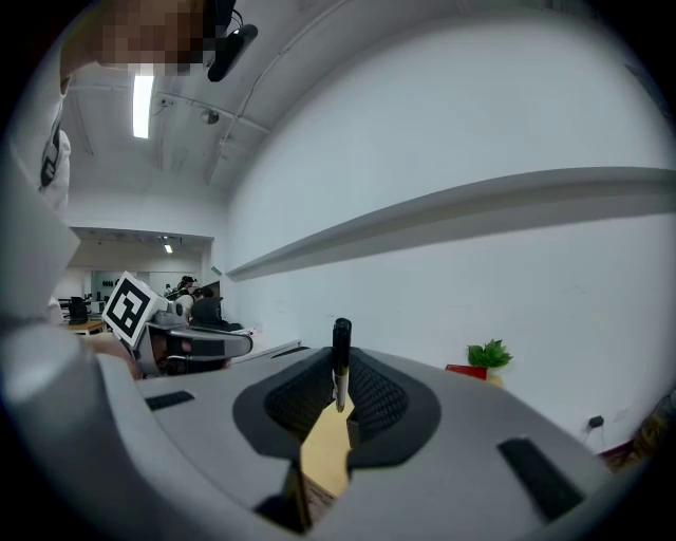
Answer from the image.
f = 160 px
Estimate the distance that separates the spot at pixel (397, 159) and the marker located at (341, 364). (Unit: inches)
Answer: about 31.1in
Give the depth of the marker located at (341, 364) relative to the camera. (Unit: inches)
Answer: about 4.2in
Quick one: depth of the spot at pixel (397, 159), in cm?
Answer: about 60.3cm
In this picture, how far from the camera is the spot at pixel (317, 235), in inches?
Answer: about 37.3in
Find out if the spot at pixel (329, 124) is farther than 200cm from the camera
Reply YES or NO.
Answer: NO
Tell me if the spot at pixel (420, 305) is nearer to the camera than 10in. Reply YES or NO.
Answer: NO
